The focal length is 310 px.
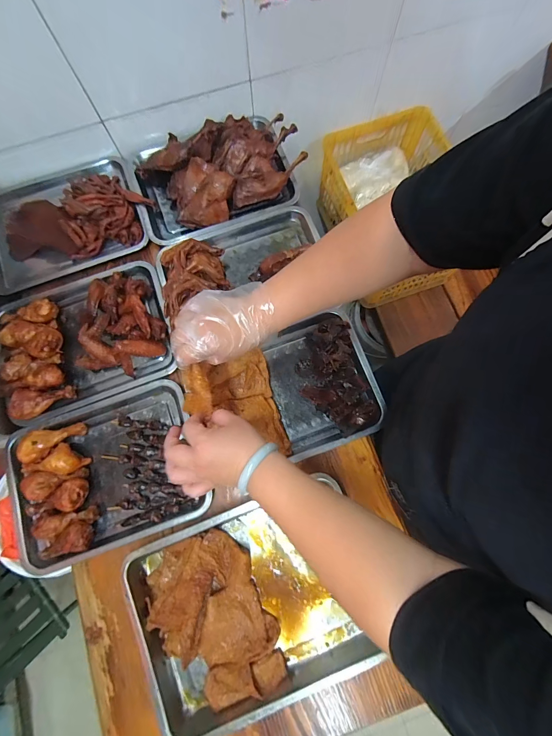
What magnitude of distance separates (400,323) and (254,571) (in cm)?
77.5

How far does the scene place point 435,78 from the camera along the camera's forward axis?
0.893 metres

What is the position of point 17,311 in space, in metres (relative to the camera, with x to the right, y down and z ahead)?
(-0.520, -0.114, 0.622)

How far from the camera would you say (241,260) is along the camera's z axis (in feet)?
2.232

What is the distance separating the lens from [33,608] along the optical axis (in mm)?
1018

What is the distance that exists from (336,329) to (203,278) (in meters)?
0.289

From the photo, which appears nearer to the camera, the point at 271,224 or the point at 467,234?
the point at 467,234

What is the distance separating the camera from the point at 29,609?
3.308 ft

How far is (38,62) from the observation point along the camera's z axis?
538mm

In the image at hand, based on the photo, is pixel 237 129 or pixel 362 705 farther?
pixel 237 129

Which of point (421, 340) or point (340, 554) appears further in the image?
point (421, 340)

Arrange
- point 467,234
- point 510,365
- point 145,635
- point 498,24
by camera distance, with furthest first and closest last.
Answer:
point 498,24
point 145,635
point 467,234
point 510,365

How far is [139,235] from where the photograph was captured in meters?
0.673

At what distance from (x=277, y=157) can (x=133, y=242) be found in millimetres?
370

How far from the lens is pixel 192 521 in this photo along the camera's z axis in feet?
1.818

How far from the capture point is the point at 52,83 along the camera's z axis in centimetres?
57.0

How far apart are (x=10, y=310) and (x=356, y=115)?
1073 millimetres

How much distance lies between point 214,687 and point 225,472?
1.370 feet

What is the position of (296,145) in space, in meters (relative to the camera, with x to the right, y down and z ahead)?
(0.066, -0.710, 0.986)

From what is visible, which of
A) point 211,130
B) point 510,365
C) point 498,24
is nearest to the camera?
point 510,365

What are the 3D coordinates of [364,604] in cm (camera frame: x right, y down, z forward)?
(8.0, 21.2, 27.8)

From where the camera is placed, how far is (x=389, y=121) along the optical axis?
2.842ft

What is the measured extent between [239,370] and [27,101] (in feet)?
2.166
